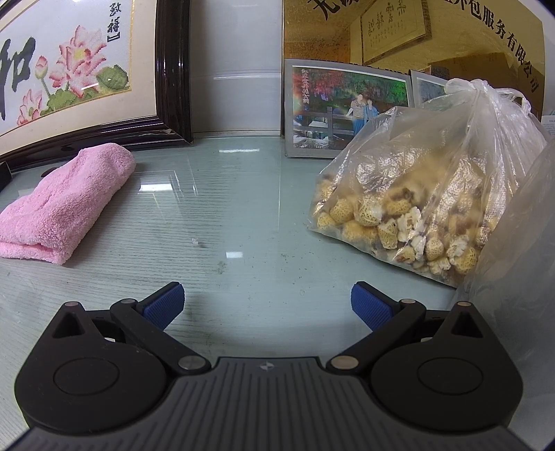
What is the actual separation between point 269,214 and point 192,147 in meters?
0.193

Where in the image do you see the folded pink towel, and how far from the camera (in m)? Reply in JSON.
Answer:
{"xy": [66, 205], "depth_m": 0.172}

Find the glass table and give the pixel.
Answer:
(243, 215)

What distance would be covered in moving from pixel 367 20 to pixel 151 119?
0.345 metres

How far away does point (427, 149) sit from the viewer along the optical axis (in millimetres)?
145

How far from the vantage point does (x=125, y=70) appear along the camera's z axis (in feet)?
0.956

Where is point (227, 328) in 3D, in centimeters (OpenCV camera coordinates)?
(-2.5, 6.0, 14.3)

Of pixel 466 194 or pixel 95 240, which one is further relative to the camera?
pixel 95 240

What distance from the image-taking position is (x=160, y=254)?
0.189 m

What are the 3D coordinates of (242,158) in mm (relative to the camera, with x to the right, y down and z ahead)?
(-32, -85, 315)

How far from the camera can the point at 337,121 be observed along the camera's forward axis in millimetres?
306

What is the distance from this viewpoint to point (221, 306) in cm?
15.5

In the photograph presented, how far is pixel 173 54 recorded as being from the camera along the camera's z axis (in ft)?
0.911

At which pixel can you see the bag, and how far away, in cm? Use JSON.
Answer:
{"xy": [427, 194], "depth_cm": 14.8}

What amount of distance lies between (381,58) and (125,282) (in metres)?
0.408

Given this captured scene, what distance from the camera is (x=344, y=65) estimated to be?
29.6cm

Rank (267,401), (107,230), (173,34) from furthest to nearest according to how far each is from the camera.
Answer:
(173,34) → (107,230) → (267,401)

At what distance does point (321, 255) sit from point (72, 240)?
8.00 inches

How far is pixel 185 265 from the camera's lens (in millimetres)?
181

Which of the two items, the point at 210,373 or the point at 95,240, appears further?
the point at 95,240
